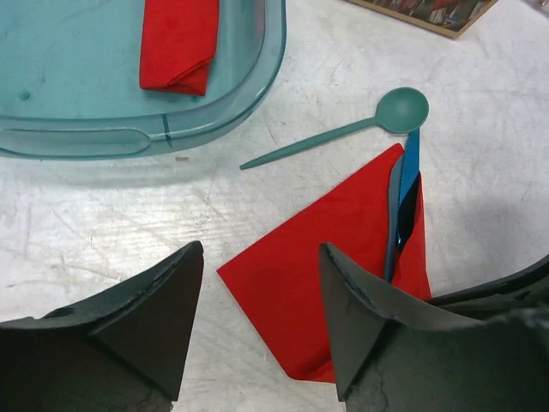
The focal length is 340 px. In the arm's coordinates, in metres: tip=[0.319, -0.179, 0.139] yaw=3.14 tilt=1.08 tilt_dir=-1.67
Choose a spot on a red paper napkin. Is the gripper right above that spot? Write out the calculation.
Red paper napkin: at (180, 27)
Spot straight below the gripper: (239, 259)
Error right in the image ≈ -0.053 m
Error up in the image ≈ 0.176 m
Image right, in the arm's axes = (cos(yaw), sin(yaw)) = (cos(3.14), sin(3.14)) = (-1.000, 0.002)
Image up, in the arm's axes = (-sin(yaw), cos(yaw)) = (-0.002, -1.000)
Move = error right × image right + error up × image up = -0.053 × (-1.000, 0.002) + 0.176 × (-0.002, -1.000) = (0.053, -0.176) m
New position = tip + move = (0.319, -0.179) + (0.053, -0.176) = (0.372, -0.355) m
Distance to move = √(0.053² + (-0.176)²) = 0.184 m
Lined up (within 0.02 m)? 0.184 ≥ 0.02, so no
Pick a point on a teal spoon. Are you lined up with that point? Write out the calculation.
Teal spoon: at (403, 109)
Spot straight below the gripper: (239, 259)
Error right in the image ≈ 0.143 m
Error up in the image ≈ 0.135 m
Image right, in the arm's axes = (cos(yaw), sin(yaw)) = (cos(3.14), sin(3.14)) = (-1.000, 0.002)
Image up, in the arm's axes = (-sin(yaw), cos(yaw)) = (-0.002, -1.000)
Move = error right × image right + error up × image up = 0.143 × (-1.000, 0.002) + 0.135 × (-0.002, -1.000) = (-0.143, -0.135) m
New position = tip + move = (0.319, -0.179) + (-0.143, -0.135) = (0.176, -0.314) m
Distance to move = √((-0.143)² + (-0.135)²) = 0.197 m
Lined up (within 0.02 m)? 0.197 ≥ 0.02, so no
